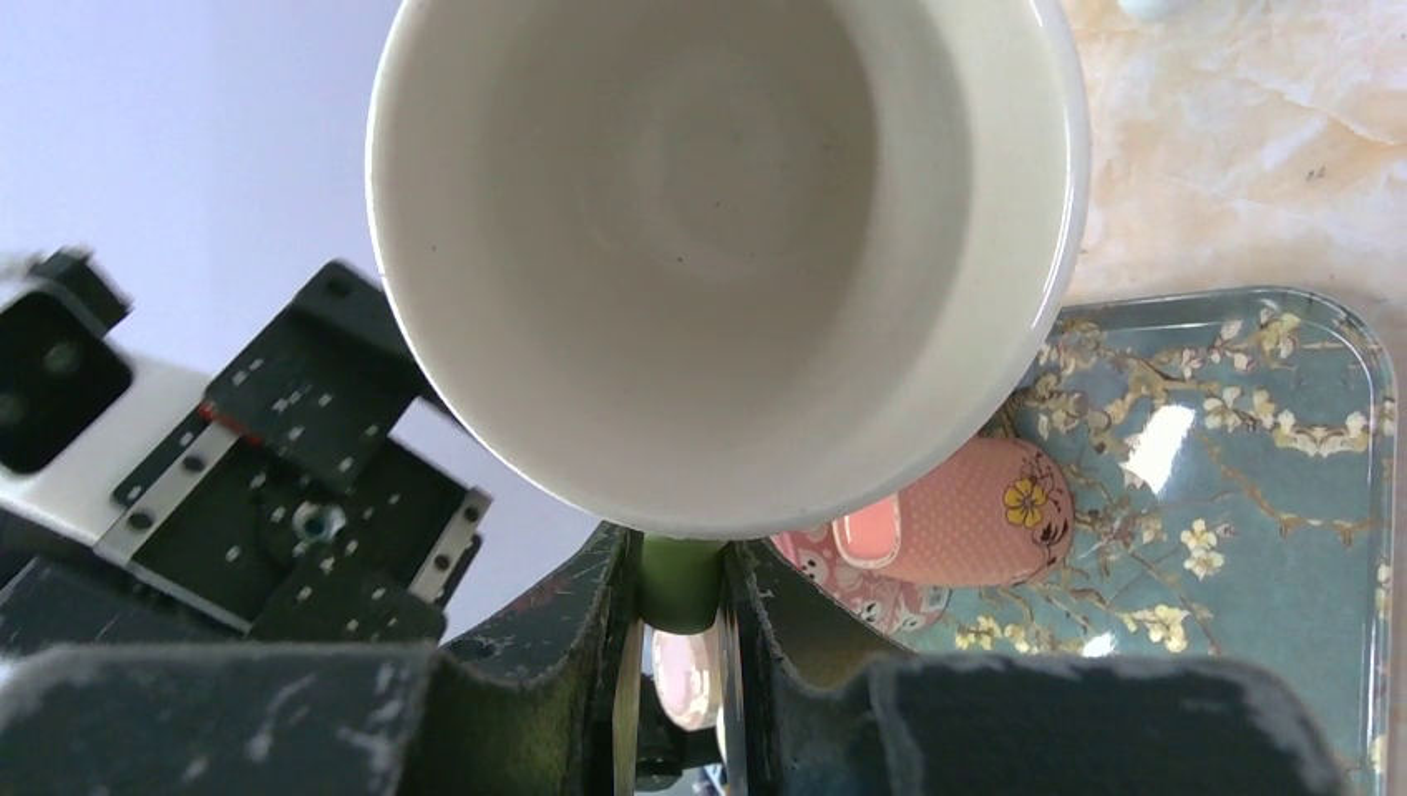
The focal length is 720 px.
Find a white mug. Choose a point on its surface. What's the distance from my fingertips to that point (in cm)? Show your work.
Where the fingertips would meet: at (684, 502), depth ≈ 14.9 cm
White mug: at (725, 203), depth ≈ 12.8 cm
Forward = object depth - fingertip depth = 12.8 - 14.9 = -2.1 cm
Right of the fingertips ≈ 0.8 cm
Down from the fingertips ≈ -5.6 cm
Straight-line distance = sqrt(forward^2 + right^2 + down^2) = sqrt((-2.1)^2 + 0.8^2 + (-5.6)^2) = 6.0 cm
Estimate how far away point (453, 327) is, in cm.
9.7
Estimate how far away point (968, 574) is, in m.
0.347
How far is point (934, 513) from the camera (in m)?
0.330
